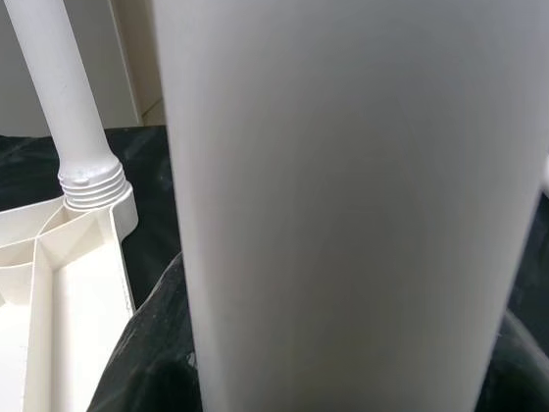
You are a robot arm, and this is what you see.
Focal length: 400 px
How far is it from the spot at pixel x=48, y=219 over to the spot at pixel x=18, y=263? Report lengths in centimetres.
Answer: Close to 4.7 centimetres.
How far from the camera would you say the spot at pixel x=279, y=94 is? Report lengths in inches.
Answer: Somewhere near 1.8 inches.
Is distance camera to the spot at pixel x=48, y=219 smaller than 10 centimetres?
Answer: no
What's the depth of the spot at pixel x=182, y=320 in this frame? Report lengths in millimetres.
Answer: Somewhere near 62 millimetres.
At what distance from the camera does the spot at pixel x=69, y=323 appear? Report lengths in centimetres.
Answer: The depth is 25.4 centimetres.
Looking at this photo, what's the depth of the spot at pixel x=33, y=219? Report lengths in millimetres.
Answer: Close to 303 millimetres.
